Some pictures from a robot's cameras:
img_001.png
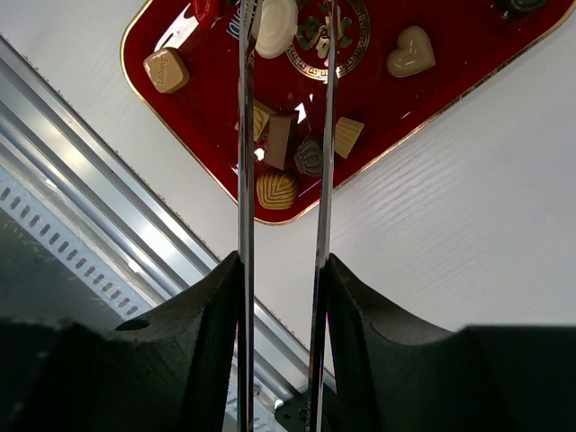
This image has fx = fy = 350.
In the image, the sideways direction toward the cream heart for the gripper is right.
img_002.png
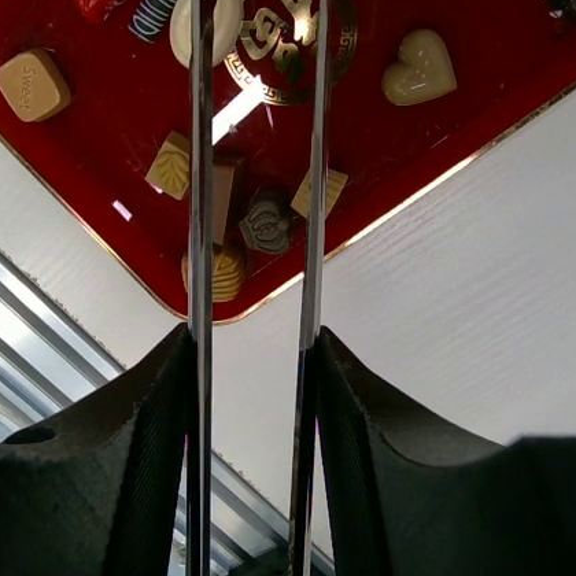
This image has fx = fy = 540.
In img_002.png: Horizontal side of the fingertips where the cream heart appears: right
